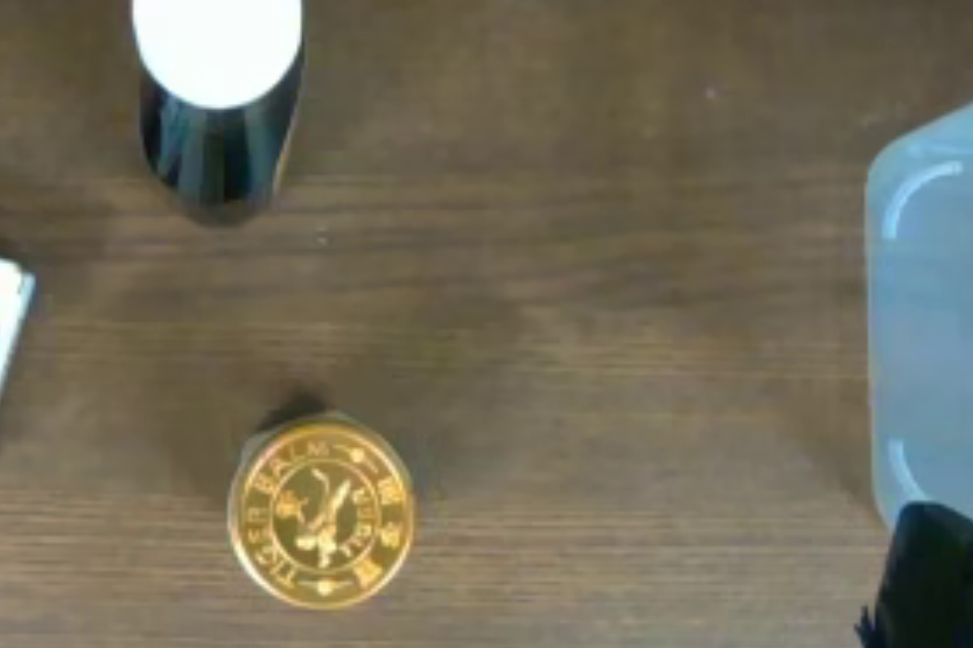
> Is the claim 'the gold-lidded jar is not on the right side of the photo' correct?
yes
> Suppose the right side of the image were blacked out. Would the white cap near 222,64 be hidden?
no
